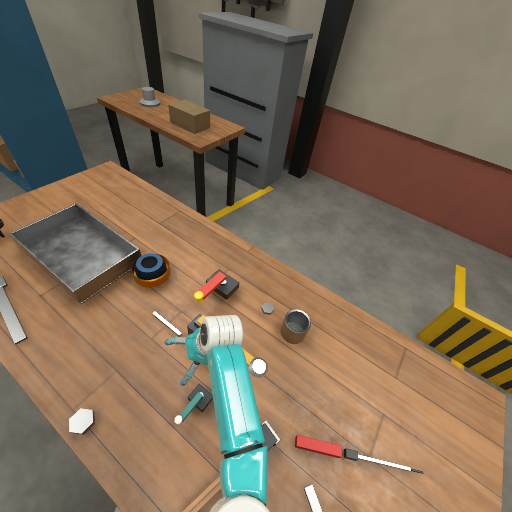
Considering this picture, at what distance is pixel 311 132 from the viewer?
10.020 feet

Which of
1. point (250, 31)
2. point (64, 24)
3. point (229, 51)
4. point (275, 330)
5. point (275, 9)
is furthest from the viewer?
point (64, 24)

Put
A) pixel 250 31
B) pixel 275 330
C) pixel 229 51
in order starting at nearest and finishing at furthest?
1. pixel 275 330
2. pixel 250 31
3. pixel 229 51

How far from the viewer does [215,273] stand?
1115 mm

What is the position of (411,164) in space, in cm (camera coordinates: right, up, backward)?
(167.0, 98.3, -293.7)

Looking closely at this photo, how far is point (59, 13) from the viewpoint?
11.392 feet

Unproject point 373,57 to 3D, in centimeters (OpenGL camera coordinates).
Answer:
(111.5, 188.4, -259.5)

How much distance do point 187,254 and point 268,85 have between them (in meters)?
2.007

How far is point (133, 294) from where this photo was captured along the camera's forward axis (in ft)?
3.499

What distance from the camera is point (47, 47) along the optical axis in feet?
11.612

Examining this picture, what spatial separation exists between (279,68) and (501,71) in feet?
5.781

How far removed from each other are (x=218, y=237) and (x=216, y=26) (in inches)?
88.94

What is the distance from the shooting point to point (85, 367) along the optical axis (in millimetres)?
868

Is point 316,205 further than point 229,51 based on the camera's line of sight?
Yes

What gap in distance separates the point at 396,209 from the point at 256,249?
2.619m

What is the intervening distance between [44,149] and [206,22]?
1828 mm

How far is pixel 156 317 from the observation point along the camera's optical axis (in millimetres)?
1001

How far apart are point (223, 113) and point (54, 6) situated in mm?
2720

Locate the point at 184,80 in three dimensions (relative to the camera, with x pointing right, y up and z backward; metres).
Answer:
(-1.089, 2.674, -4.166)

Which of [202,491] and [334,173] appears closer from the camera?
[202,491]

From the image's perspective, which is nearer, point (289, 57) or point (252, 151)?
point (289, 57)

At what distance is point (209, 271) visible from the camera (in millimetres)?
1186

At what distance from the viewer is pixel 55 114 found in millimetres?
2300
